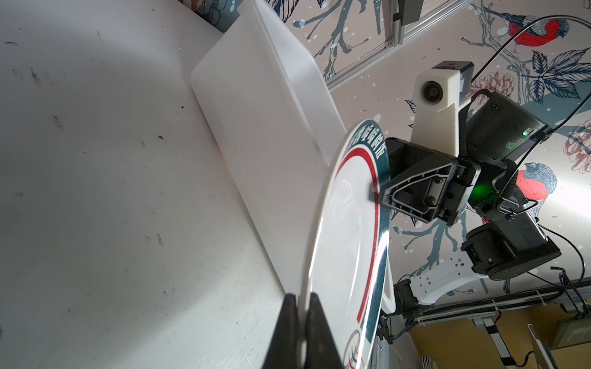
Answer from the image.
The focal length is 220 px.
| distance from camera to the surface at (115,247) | 183 mm. |
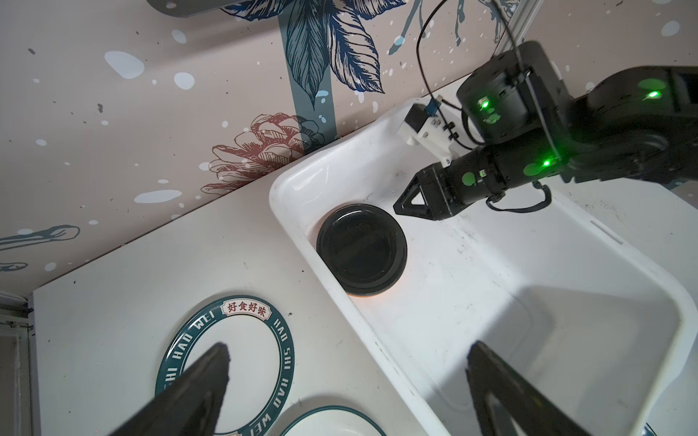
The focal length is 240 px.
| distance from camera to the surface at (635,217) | 487 mm. |
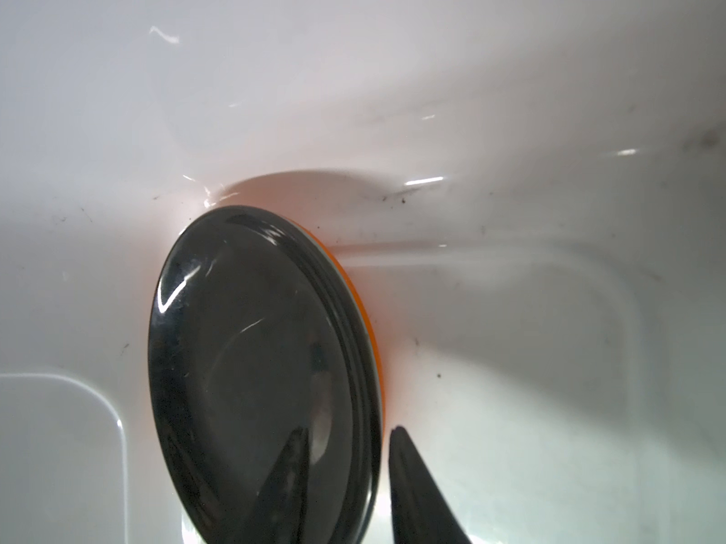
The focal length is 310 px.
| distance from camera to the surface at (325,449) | 121 mm. |
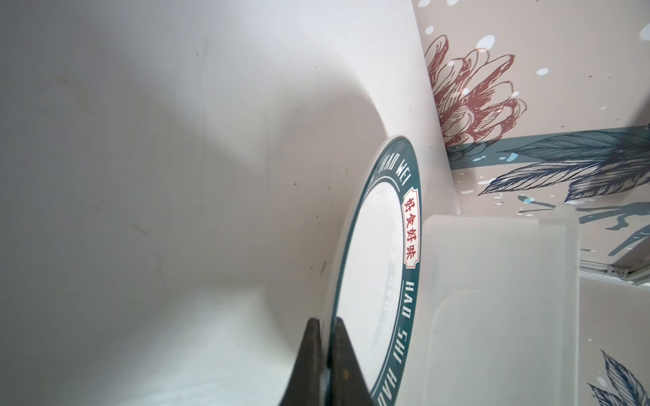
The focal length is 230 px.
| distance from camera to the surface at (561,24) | 238 mm. |
